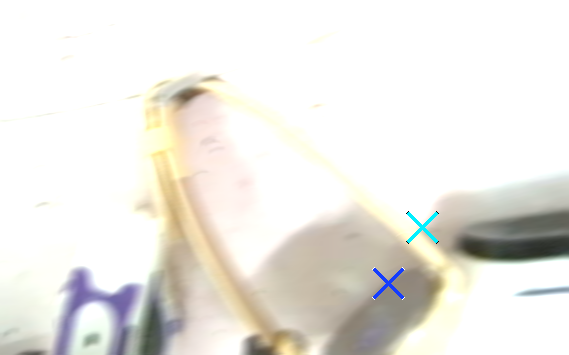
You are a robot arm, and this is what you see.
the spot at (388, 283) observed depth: 0.136 meters
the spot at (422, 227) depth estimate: 0.135 meters
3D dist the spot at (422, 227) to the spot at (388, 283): 0.015 meters
